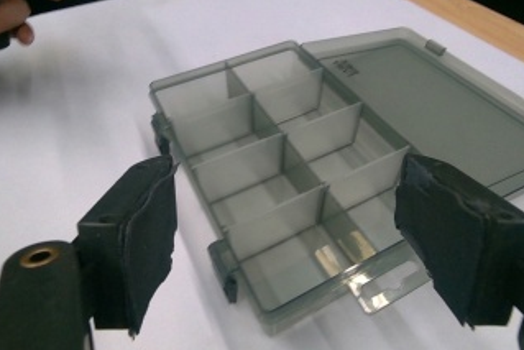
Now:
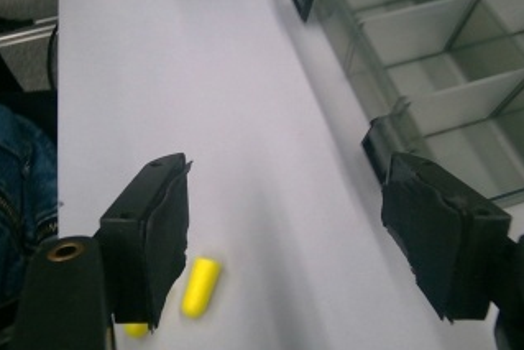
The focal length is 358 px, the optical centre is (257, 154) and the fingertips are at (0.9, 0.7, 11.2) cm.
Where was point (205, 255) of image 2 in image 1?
out of view
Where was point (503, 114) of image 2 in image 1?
[323, 221]
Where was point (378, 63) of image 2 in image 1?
[206, 200]
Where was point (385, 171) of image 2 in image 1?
[226, 288]
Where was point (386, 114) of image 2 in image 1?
[218, 240]
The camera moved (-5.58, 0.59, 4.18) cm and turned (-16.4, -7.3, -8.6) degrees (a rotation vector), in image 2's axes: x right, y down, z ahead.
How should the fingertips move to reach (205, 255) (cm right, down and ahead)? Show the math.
Same point in image 1: out of view, so can't triangulate
Depth ≈ 16.7 cm
Right of the camera = (x − centre x) × depth ÷ focal length = (205 − 257) × 16.7 ÷ 358 = -2.4 cm
Down from the camera = (y − centre y) × depth ÷ focal length = (255 − 154) × 16.7 ÷ 358 = 4.7 cm
Offset = (right, down, depth) − fingertips = (-2.4, 4.7, 16.7) − (0.9, 0.7, 11.2) = (-3.3, 4.0, 5.5) cm
Between the fingers? no
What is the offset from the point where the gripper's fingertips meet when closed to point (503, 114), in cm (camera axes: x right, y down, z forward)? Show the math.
Same point in image 1: (323, 221)
Lens distortion: small
Corrected for the turn = (323, 221) rotated by (16.4, 7.3, 8.6) degrees = (367, 131)
Disparity in x = 367 − 503 = -136 px
Pixels from centre = 367 − 257 = 110 px
Depth = (focal length × move right − pixels from centre × move ahead) ÷ disparity = (358 × (-5.58) − 110 × 4.18) ÷ (-136) = (-1997.64 − 459.8) ÷ (-136) = -2457.44 ÷ (-136) = 18.1 cm
Right of the camera ≈ 12.6 cm
Down from the camera ≈ -2.0 cm
Offset = (right, down, depth) − fingertips = (12.6, -2.0, 18.1) − (0.9, 0.7, 11.2) = (11.7, -2.7, 6.9) cm
Between the fingers? no
